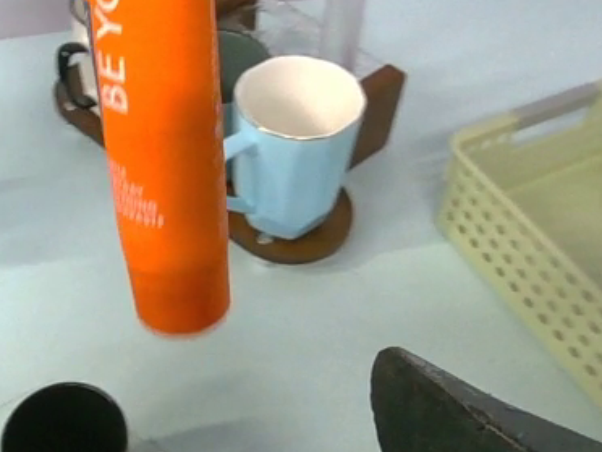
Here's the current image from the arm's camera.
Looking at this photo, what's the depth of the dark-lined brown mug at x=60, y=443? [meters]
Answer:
0.365
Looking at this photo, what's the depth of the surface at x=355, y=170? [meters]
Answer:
0.622
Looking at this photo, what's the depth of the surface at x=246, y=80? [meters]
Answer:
0.471
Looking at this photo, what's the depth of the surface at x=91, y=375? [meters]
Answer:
0.459
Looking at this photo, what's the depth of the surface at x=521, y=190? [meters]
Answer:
0.623
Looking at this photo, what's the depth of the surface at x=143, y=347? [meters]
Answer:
0.480
